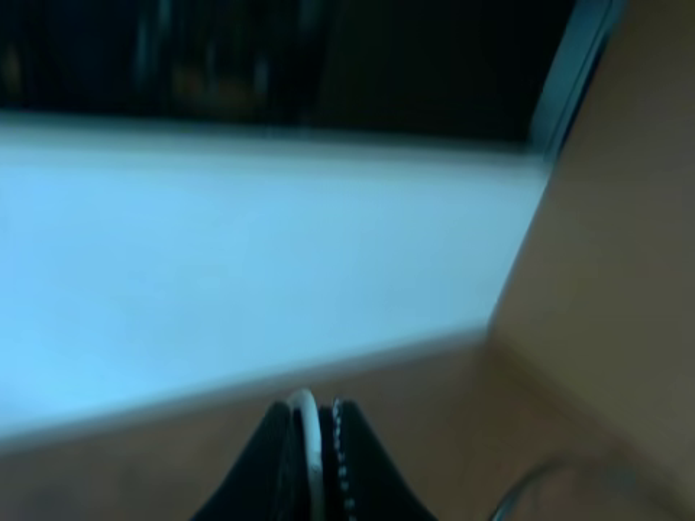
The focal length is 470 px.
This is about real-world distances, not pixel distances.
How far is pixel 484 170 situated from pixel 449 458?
0.471 metres

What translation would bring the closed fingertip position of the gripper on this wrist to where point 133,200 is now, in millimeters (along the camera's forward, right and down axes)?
(404, -227, -100)

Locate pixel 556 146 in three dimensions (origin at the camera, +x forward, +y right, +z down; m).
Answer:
(0.919, 0.394, -0.216)

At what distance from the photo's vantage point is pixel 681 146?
76.0cm

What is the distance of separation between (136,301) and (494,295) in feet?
2.451

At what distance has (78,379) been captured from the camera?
0.561 meters

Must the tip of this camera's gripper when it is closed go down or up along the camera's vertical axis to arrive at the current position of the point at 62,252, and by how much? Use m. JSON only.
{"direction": "up", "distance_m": 0.043}

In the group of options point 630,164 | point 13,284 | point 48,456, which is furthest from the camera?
point 630,164

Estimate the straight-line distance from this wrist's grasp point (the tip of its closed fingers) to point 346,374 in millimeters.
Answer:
765

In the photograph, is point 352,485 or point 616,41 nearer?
point 352,485

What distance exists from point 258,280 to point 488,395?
0.509m

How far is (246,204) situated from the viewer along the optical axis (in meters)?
0.583

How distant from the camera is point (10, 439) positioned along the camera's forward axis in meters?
0.545

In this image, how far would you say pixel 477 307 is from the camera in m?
1.017

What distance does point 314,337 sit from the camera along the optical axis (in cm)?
77.2

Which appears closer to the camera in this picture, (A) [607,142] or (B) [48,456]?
(B) [48,456]

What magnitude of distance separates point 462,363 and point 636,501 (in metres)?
0.346

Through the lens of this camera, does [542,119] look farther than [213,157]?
Yes

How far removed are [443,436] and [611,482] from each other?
278mm

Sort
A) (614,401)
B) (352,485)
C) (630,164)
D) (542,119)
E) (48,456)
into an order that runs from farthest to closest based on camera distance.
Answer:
(542,119) > (614,401) > (630,164) > (48,456) > (352,485)

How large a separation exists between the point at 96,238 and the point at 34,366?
0.581 feet

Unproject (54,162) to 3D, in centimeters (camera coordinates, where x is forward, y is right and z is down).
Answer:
(44.0, -28.8, -9.6)

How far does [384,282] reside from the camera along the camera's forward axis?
807 millimetres

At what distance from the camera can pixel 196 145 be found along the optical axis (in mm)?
522

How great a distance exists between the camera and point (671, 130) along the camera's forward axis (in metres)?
0.768

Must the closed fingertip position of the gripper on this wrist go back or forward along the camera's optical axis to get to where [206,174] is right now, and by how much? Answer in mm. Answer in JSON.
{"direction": "forward", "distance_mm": 439}

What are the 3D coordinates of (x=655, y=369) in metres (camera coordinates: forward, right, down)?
(0.819, 0.514, 0.184)
